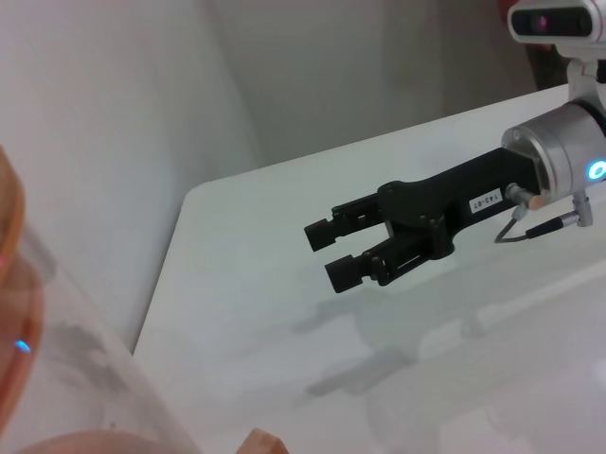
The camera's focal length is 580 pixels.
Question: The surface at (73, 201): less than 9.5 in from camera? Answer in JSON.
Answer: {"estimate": false}

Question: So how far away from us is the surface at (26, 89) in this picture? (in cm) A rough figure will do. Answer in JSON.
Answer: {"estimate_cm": 43}

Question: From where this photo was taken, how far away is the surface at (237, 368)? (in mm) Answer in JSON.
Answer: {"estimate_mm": 432}

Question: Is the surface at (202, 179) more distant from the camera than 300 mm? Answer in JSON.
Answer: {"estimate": true}

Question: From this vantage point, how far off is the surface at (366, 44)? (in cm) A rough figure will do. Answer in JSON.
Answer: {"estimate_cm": 89}

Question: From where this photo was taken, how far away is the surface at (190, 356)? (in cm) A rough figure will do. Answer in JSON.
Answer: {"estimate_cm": 46}

